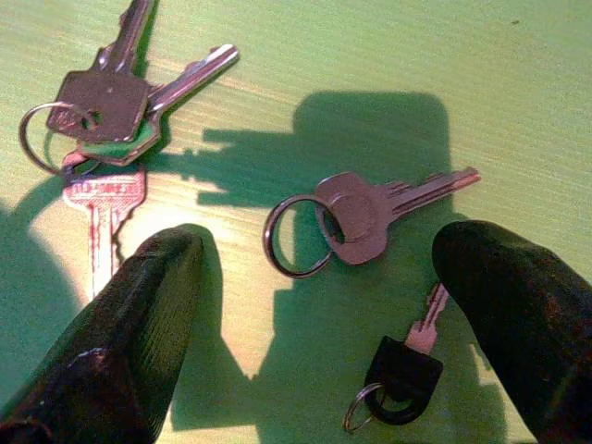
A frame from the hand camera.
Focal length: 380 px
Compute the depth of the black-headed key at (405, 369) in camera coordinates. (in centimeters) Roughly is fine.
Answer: About 11 cm from the camera.
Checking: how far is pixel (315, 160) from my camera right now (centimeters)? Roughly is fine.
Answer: Roughly 11 cm from the viewpoint.
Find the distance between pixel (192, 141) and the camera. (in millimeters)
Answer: It's about 107 mm away.
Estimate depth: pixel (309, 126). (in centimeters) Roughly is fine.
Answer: The camera is 11 cm from pixel (309, 126).
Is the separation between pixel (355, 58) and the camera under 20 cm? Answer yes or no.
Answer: Yes.
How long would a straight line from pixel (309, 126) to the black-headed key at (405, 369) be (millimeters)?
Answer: Just about 76 mm.
